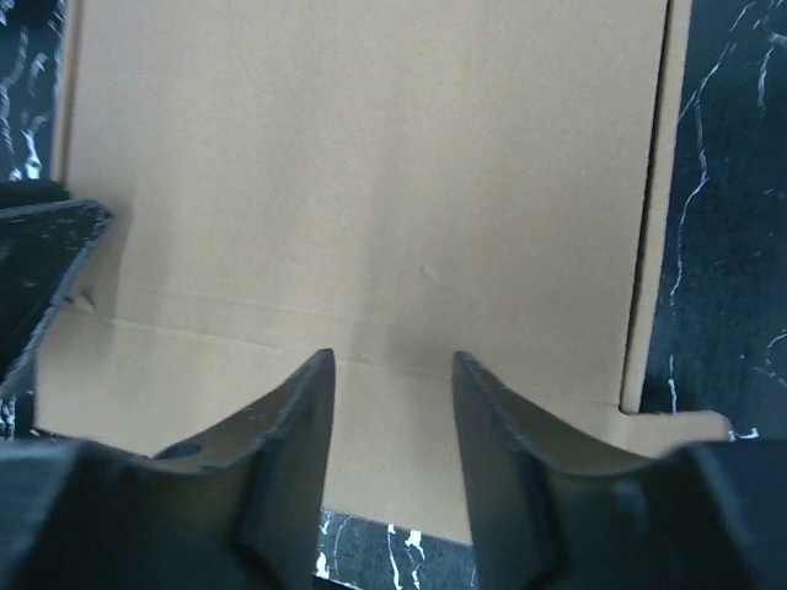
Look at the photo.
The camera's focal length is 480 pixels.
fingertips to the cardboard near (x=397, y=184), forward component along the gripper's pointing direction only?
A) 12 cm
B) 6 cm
B) 6 cm
